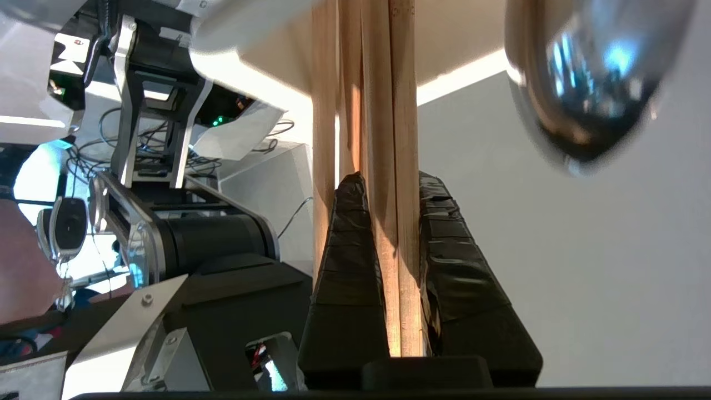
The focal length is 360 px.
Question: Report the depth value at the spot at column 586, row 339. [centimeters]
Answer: 75.8

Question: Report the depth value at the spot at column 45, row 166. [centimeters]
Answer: 114.9

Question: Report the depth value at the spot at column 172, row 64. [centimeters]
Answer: 61.8

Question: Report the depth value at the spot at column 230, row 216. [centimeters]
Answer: 52.3

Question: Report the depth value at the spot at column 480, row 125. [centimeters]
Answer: 93.6

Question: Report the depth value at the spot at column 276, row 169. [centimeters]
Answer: 156.4

